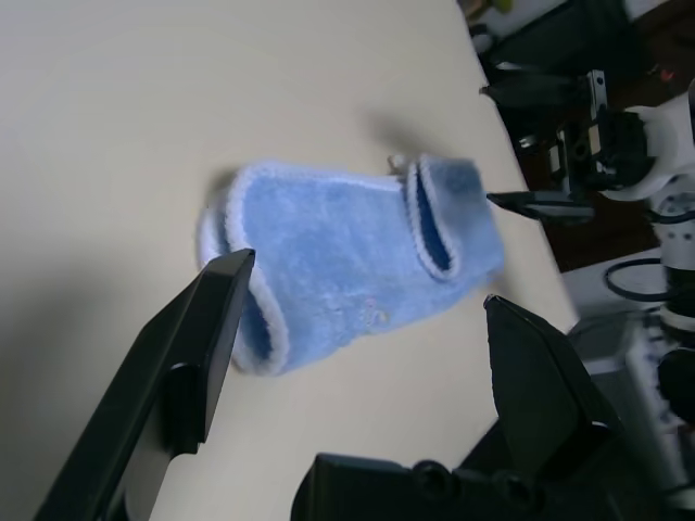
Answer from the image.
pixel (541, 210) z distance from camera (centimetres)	30.6
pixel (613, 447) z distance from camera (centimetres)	7.9
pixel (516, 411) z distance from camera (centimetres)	10.5
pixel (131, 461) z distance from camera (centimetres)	6.4
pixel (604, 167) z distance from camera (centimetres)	29.8
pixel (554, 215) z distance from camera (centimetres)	31.1
